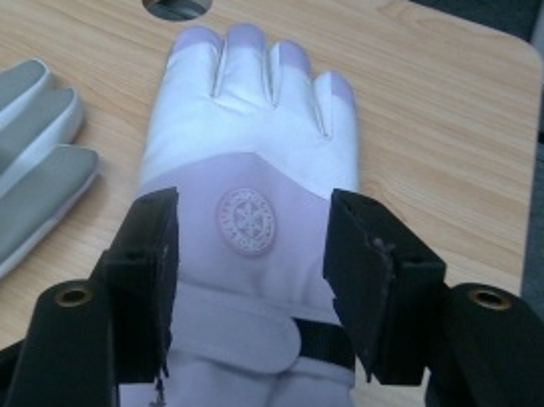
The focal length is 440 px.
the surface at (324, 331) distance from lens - 17.2 cm
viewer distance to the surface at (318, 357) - 16.7 cm
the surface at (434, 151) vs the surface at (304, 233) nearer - the surface at (304, 233)
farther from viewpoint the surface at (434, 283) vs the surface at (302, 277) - the surface at (302, 277)
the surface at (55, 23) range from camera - 27.2 cm
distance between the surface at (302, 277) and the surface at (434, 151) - 13.3 cm
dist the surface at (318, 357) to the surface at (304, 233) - 5.2 cm
